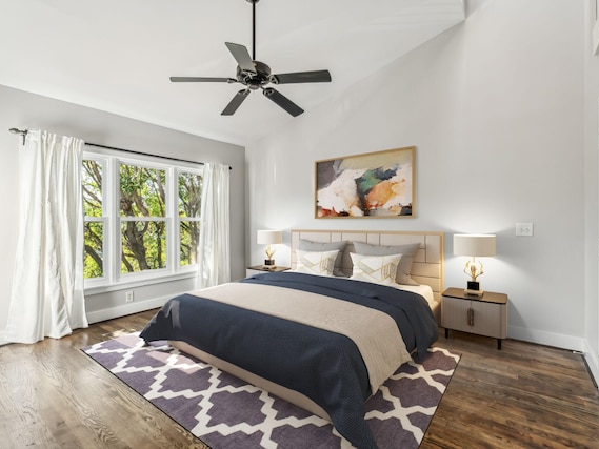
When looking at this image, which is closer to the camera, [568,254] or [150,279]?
[568,254]

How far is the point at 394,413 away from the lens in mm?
1949

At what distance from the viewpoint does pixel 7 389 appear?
214 cm

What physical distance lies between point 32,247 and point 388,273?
3.66 m

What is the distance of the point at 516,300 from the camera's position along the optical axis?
3213 mm

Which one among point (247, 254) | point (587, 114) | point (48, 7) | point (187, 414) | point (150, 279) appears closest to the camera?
point (187, 414)

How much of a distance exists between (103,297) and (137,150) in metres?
1.90

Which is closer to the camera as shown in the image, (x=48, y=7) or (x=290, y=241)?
(x=48, y=7)

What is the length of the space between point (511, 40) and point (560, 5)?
1.33 ft

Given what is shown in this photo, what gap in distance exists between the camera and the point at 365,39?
338cm

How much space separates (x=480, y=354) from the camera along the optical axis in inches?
111

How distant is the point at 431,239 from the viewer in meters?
3.57

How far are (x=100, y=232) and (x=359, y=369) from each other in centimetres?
350

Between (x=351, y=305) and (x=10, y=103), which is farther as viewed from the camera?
(x=10, y=103)

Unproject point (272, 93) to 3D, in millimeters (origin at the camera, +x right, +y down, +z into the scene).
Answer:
(-234, -1099, 2581)

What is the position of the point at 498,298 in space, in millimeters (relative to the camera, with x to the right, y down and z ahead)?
(1876, 698, 3033)

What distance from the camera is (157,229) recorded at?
433 centimetres

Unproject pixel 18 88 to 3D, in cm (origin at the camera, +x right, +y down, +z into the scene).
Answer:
(-282, -136, 297)

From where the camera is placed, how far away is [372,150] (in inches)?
160

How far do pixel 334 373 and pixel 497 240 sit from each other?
2468 mm

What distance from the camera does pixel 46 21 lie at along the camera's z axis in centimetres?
236

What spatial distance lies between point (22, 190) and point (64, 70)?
49.3 inches

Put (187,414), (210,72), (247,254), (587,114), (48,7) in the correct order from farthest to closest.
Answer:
1. (247,254)
2. (210,72)
3. (587,114)
4. (48,7)
5. (187,414)
